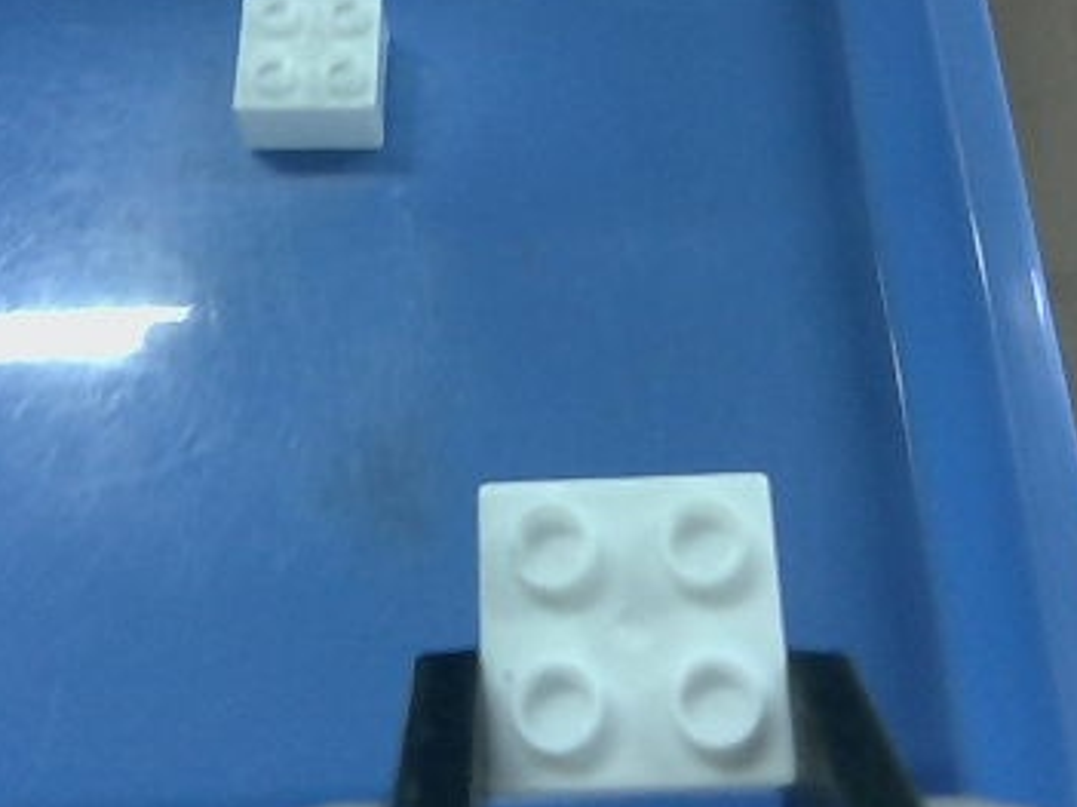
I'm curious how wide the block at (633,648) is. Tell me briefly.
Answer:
For the block at (633,648), the width is 3.1 cm.
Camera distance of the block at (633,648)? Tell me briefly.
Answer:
The z-distance from the camera to the block at (633,648) is 14.7 cm.
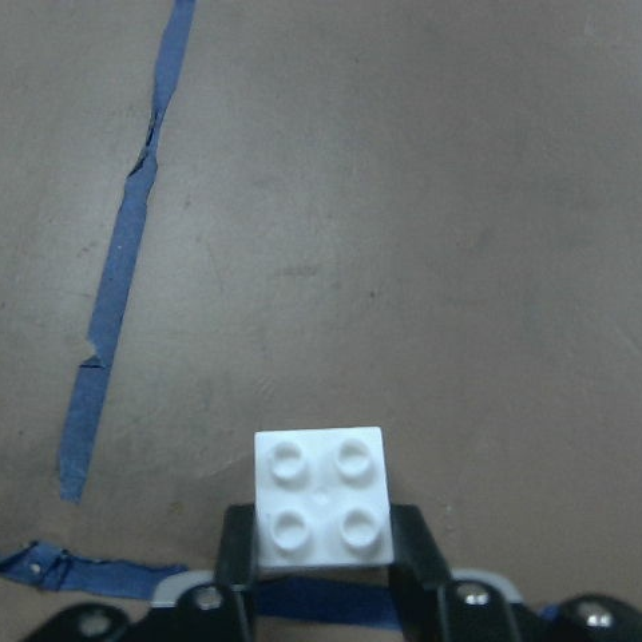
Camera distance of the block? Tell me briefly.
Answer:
The z-distance from the camera to the block is 14.4 cm.
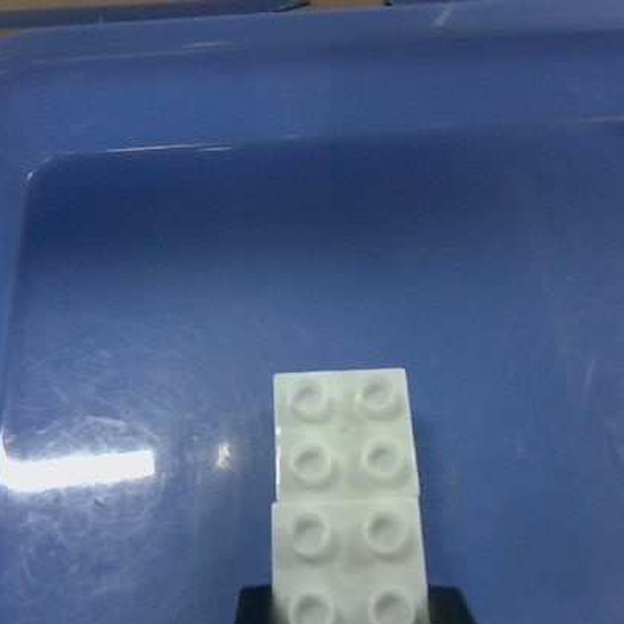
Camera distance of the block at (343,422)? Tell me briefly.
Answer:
The z-distance from the camera to the block at (343,422) is 16.6 cm.
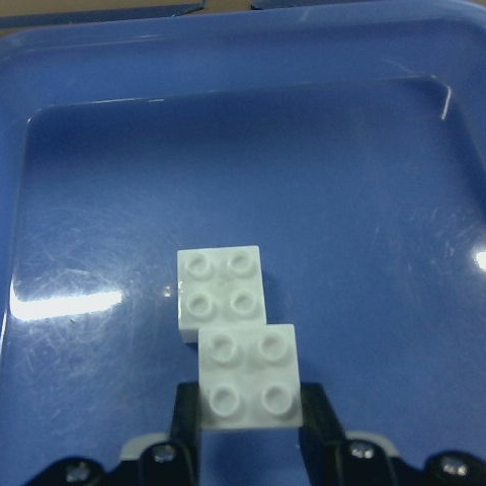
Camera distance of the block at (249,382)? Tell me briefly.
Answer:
The z-distance from the camera to the block at (249,382) is 14.6 cm.
